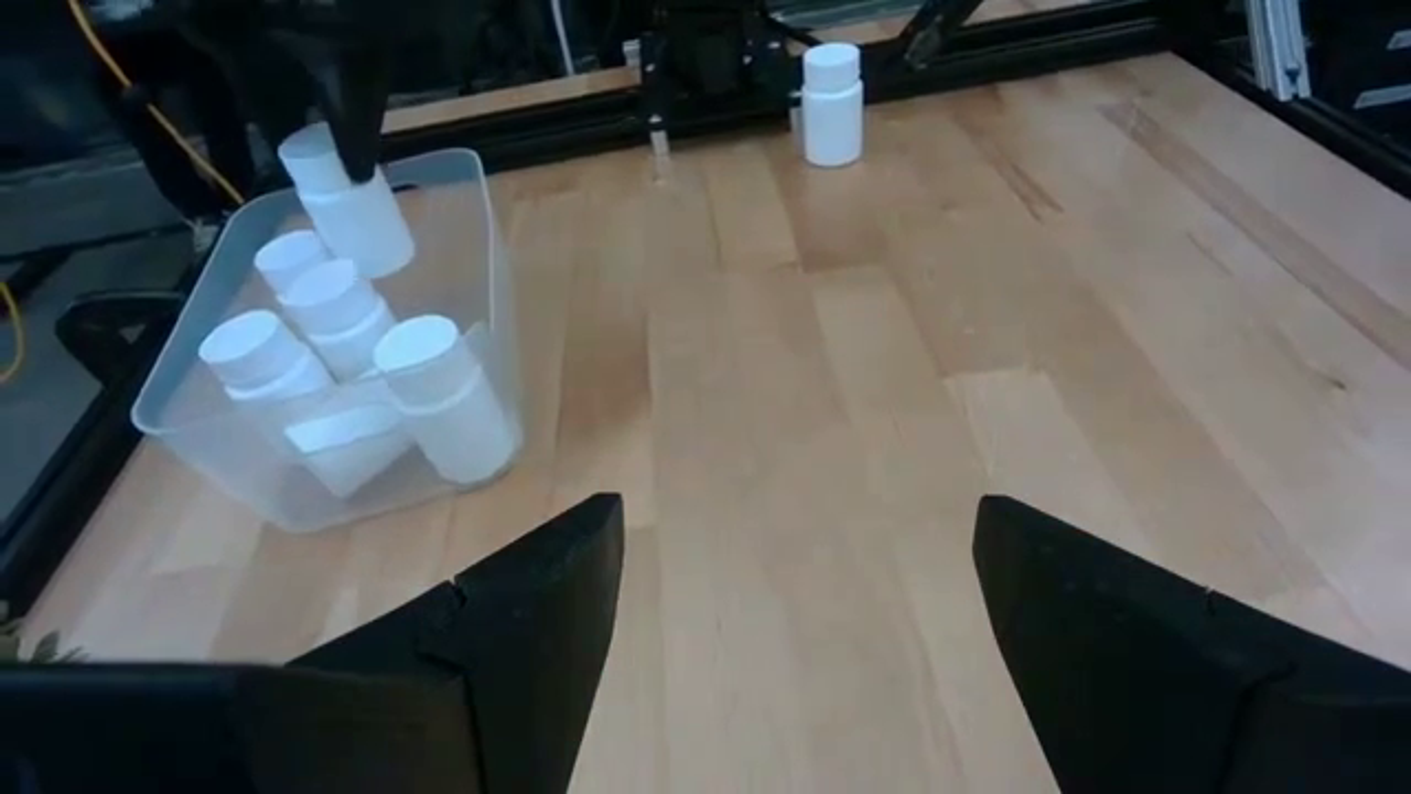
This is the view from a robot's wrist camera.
### Quick question, how long is the white bottle at [830, 58]?
76 mm

### Quick check: width of the white bottle at [830, 58]?
39 mm

### I'd like to know which is nearer the camera: the cap at [311, 157] or the white bottle at [830, 58].
The cap

